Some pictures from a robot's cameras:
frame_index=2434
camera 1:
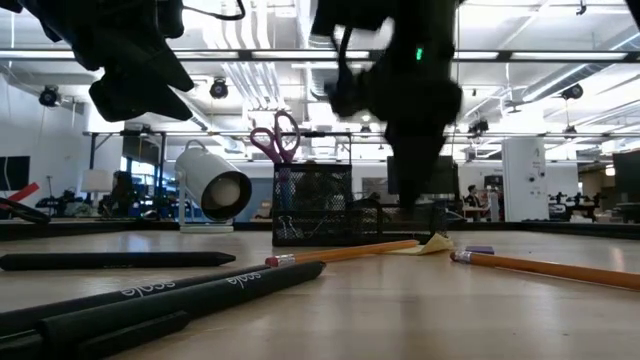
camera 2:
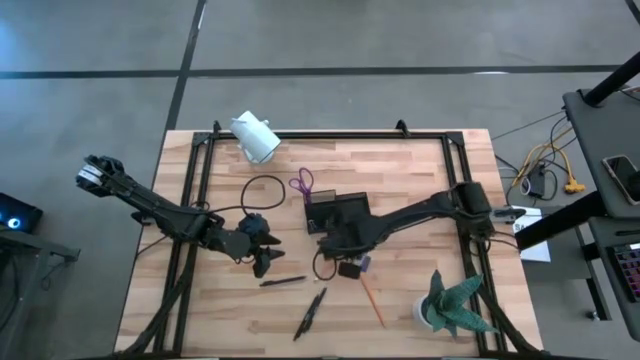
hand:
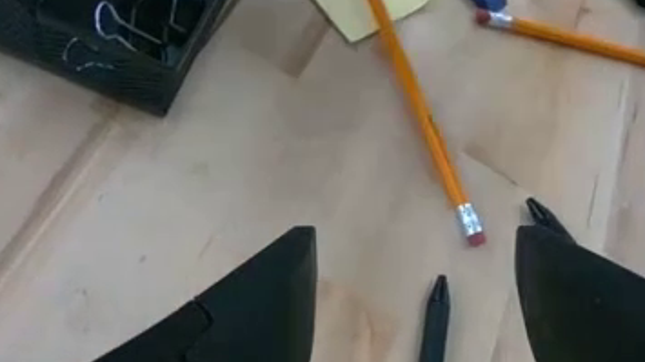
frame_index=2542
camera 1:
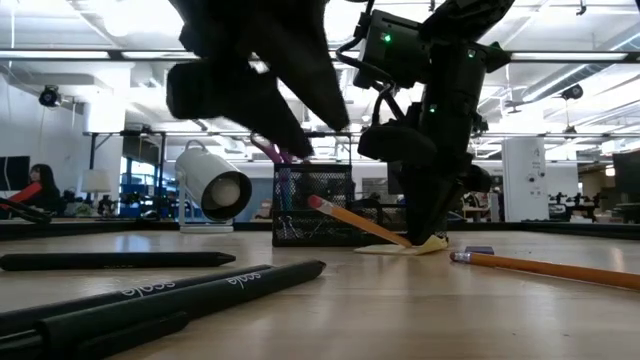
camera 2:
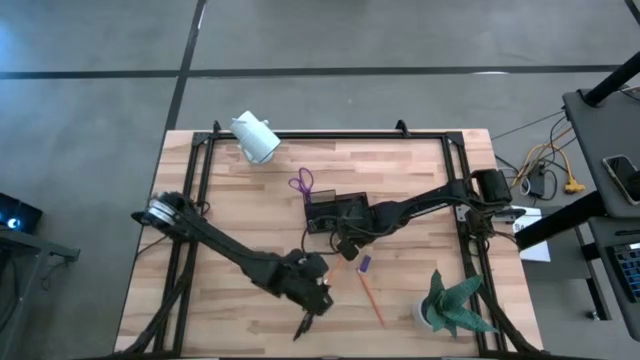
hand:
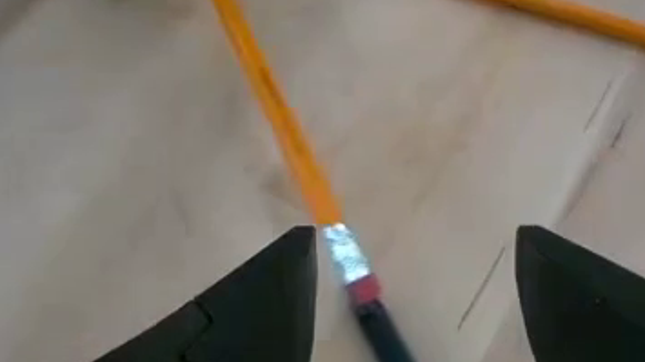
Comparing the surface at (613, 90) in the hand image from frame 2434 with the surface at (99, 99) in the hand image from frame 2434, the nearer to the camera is the surface at (99, 99) in the hand image from frame 2434.
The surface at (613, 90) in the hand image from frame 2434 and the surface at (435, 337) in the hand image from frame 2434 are 205 millimetres apart.
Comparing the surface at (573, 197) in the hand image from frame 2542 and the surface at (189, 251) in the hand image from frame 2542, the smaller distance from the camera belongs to the surface at (189, 251) in the hand image from frame 2542.
